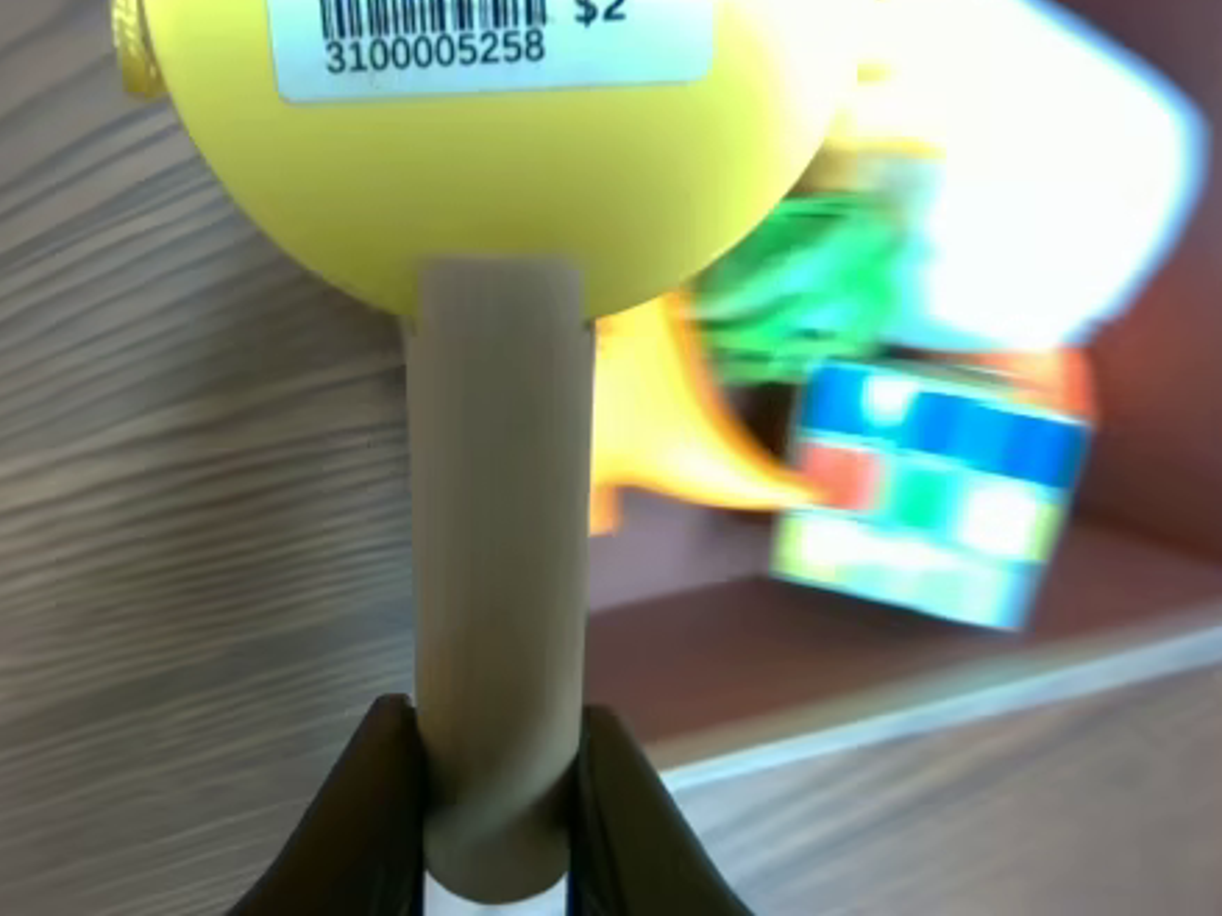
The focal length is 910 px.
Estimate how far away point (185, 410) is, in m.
0.254
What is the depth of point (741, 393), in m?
0.222
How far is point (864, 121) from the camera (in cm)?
20.5
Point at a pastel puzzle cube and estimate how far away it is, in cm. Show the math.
Pixel: (942, 466)
Opposite edges: (899, 604), (956, 369)
Size in pixels = √((956 - 899)² + (604 - 369)²) = 242 px
Physical size ≈ 5.8 cm
Depth = focal length × physical size / size in pixels = 910 × 5.8 / 242 = 21.8 cm
